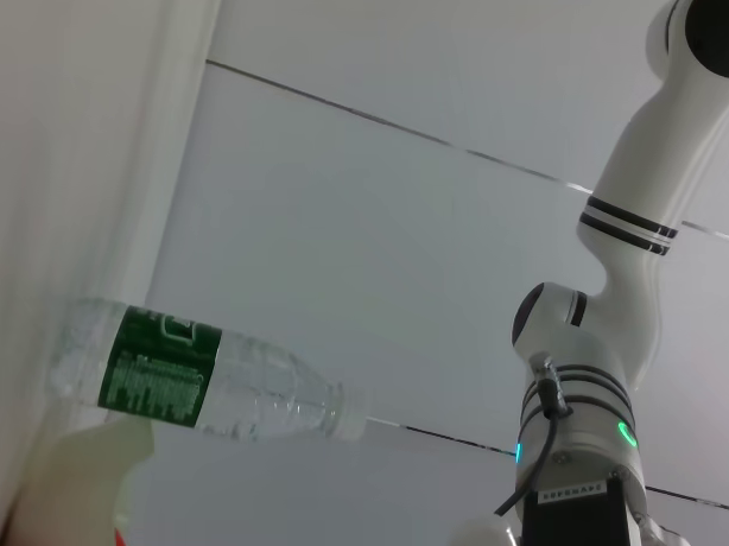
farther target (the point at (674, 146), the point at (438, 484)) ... the point at (438, 484)
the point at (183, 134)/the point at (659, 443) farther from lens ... the point at (659, 443)
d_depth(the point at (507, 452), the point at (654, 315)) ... 20 in
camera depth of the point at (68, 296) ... 15 in
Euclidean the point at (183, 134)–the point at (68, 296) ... 16 in
